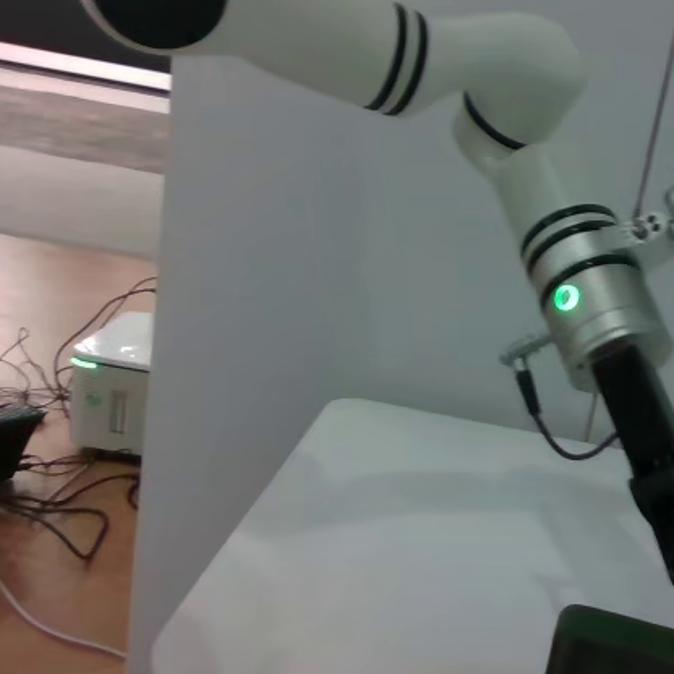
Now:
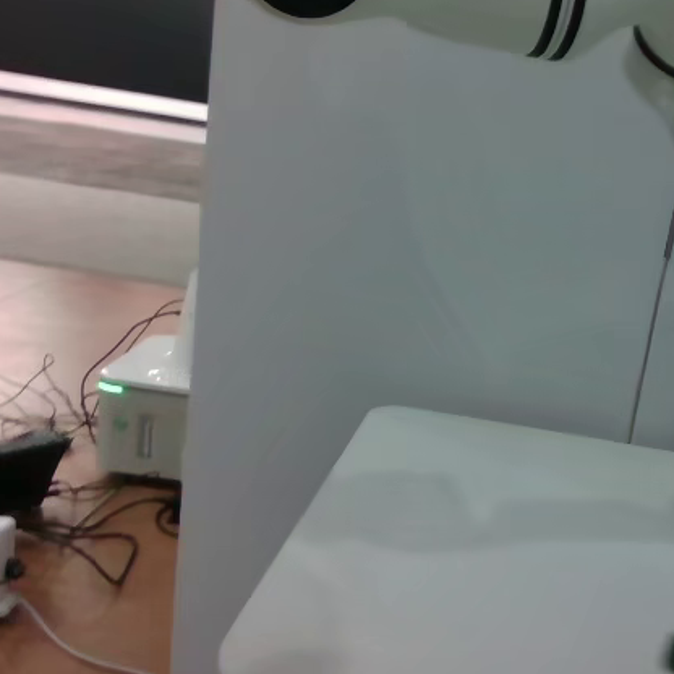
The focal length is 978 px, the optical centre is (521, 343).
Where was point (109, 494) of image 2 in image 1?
[81, 469]
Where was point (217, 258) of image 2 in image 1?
[177, 250]
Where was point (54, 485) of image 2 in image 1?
[25, 459]
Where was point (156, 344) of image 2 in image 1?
[131, 320]
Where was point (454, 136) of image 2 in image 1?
[413, 137]
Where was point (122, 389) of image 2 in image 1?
[95, 365]
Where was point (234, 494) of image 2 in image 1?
[191, 482]
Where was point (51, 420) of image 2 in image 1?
[24, 393]
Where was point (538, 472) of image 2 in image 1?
[487, 470]
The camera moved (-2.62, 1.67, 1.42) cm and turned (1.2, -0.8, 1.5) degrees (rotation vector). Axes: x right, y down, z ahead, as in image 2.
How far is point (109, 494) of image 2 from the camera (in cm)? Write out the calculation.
Match in image 1: (81, 469)
Lens distortion: small
Without the rotation = (81, 469) rotated by (-1.2, 0.8, -1.5) degrees = (100, 500)
Disparity in x = 100 - 109 = -9 px, too small to triangulate
Depth by eye ≈ 220.7 cm
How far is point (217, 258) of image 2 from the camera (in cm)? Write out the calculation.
Match in image 1: (177, 250)
Lens distortion: small
Without the rotation = (177, 250) rotated by (-1.2, 0.8, -1.5) degrees = (191, 280)
Disparity in x = 191 - 217 = -26 px
Pixels from centre = 191 - 521 = -330 px
Depth = (focal length · move right - pixels from centre · move ahead) / disparity = (978 · (-2.62) - (-330) · 1.42) / (-26) = (-2562.36 - (-468.6)) / (-26) = -2093.76 / (-26) = 80.5 cm
